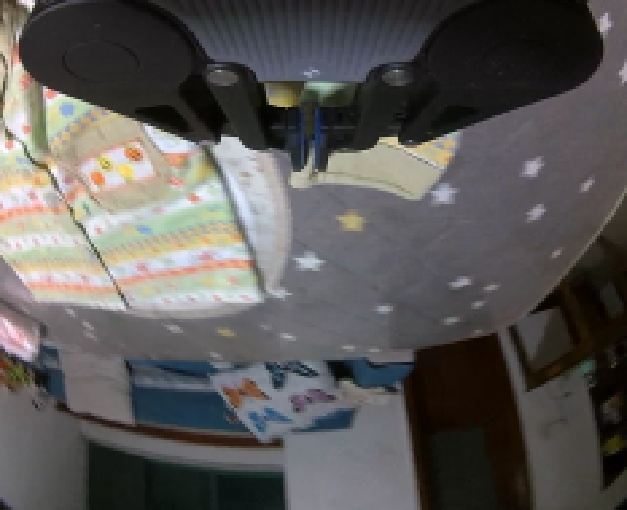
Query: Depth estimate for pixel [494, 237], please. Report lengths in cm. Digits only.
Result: 26.1
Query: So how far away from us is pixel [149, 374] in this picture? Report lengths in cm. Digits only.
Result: 159.2
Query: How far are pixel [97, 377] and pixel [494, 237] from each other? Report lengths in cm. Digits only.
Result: 208.9
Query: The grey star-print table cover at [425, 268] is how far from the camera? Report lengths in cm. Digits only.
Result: 29.0
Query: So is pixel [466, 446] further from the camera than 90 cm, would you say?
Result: yes
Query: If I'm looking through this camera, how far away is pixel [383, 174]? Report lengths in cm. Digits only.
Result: 18.7
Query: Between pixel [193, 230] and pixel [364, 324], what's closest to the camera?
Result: pixel [193, 230]
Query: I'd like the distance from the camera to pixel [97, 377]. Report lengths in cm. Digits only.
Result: 141.5
